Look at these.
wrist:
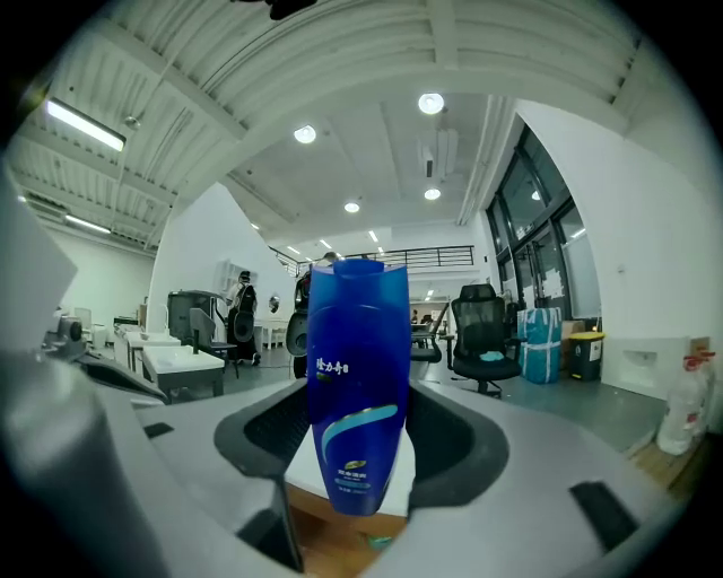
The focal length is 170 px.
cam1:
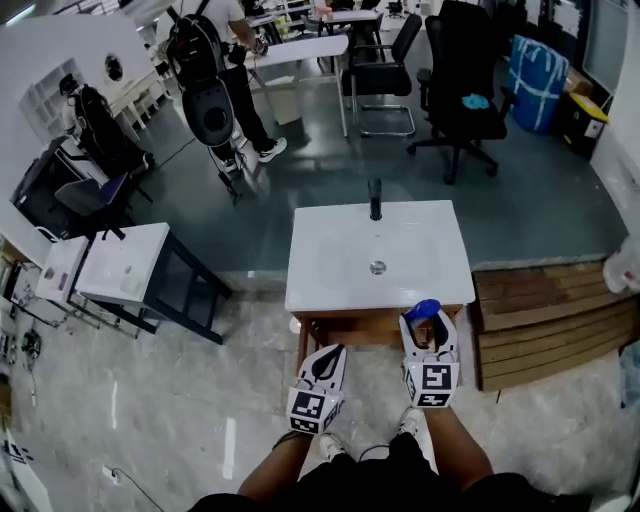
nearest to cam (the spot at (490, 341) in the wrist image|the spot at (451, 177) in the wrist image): the spot at (490, 341) in the wrist image
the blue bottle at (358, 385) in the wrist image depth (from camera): 0.07 meters
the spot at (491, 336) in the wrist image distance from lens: 1.28 meters
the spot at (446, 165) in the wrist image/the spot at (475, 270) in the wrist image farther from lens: the spot at (475, 270) in the wrist image
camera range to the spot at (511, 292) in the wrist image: 3.51 meters
